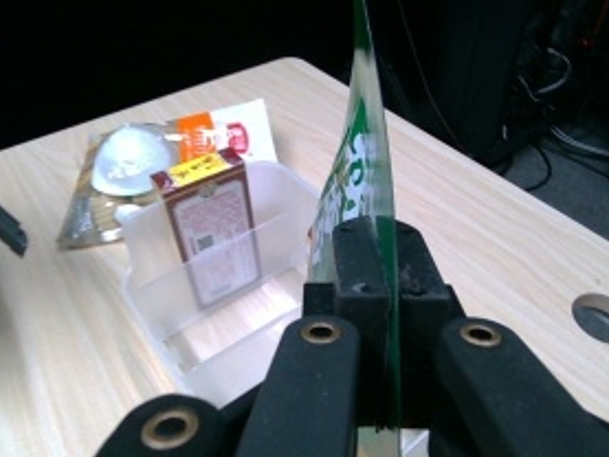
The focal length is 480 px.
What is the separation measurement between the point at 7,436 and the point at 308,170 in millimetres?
347

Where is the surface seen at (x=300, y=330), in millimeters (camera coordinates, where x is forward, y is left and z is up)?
(70, 1, -15)

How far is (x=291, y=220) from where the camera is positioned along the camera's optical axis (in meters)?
0.389

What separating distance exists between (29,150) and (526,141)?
59.63 inches

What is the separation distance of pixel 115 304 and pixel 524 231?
1.215 feet

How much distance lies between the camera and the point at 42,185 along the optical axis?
51.5 cm

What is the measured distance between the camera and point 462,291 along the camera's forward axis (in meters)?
0.397

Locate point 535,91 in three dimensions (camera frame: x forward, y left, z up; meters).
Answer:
(1.515, -0.754, 0.449)

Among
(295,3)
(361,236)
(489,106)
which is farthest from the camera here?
(489,106)

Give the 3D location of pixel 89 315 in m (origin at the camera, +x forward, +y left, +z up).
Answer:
(0.392, 0.173, -0.070)

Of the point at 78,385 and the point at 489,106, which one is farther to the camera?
the point at 489,106

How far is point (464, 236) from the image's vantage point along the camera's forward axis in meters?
0.444

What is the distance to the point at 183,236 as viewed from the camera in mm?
332

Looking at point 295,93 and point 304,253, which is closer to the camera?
point 304,253

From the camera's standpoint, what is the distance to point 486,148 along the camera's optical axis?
1.494 metres

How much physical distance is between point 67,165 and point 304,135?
0.883ft

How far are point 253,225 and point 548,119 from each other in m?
1.597

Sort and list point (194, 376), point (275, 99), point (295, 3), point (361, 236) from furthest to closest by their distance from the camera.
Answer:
point (295, 3) → point (275, 99) → point (194, 376) → point (361, 236)

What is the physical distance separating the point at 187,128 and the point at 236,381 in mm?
297

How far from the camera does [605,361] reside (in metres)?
0.344

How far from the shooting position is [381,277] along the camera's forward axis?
0.271 feet

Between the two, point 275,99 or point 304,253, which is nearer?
point 304,253

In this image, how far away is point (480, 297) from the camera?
391mm
